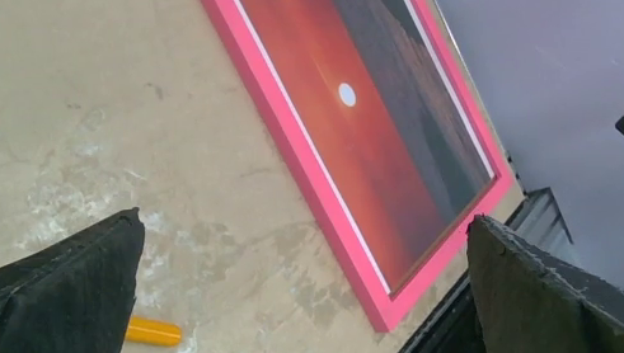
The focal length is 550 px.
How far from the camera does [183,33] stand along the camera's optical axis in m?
0.48

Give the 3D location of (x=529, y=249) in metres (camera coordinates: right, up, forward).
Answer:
(0.045, -0.015, 0.113)

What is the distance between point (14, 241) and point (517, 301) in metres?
0.35

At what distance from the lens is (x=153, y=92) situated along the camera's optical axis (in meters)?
0.45

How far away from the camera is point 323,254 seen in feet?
1.75

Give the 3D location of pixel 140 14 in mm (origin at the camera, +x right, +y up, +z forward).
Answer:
(-146, 138, 461)

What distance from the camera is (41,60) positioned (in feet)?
1.32

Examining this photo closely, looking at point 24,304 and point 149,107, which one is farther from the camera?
point 149,107

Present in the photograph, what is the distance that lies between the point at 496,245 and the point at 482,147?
2.168ft

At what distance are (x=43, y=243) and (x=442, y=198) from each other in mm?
447

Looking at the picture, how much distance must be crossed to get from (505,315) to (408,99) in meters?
0.57

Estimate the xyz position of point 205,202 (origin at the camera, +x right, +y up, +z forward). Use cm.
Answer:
(-8.9, -2.1, 46.4)

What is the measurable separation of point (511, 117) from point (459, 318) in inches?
14.12

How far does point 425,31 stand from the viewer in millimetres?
722

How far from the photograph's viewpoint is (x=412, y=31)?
706 millimetres

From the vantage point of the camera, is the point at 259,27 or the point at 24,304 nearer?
the point at 24,304

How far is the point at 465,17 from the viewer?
2.701 feet

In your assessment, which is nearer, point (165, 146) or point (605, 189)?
point (165, 146)

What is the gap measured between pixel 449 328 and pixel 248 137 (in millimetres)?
319

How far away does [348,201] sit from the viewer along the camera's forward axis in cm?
55.8

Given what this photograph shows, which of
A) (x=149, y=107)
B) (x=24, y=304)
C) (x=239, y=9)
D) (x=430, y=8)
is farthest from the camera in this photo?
(x=430, y=8)

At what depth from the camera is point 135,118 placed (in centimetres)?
43.9

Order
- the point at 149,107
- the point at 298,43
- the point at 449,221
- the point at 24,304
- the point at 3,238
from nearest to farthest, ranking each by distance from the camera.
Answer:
the point at 24,304 < the point at 3,238 < the point at 149,107 < the point at 298,43 < the point at 449,221
